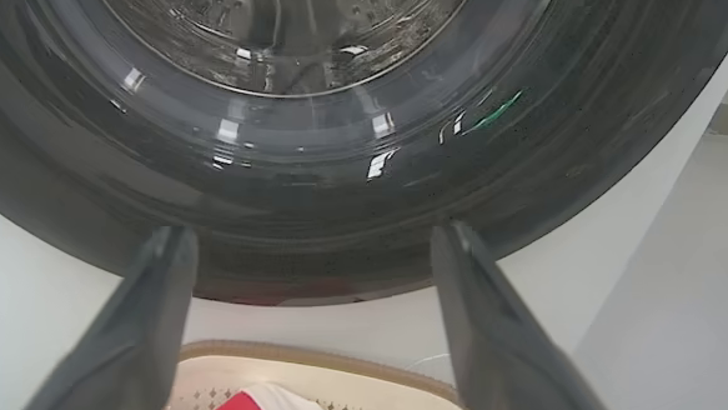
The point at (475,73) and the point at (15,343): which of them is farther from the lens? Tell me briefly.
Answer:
The point at (15,343) is further.
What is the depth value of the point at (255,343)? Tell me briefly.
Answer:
489 mm from the camera.
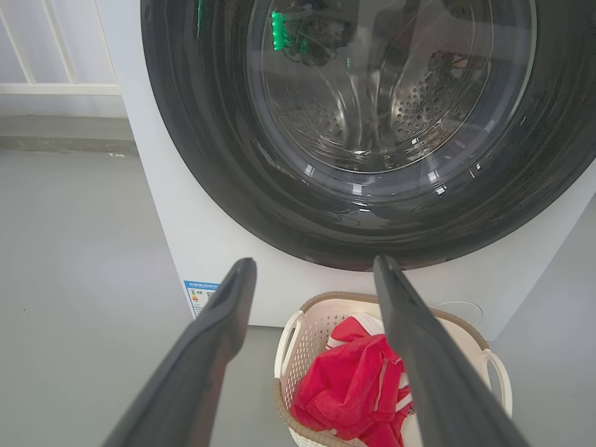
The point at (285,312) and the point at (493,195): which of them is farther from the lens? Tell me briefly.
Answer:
The point at (285,312) is further.
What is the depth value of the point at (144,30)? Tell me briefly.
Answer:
275 mm from the camera.
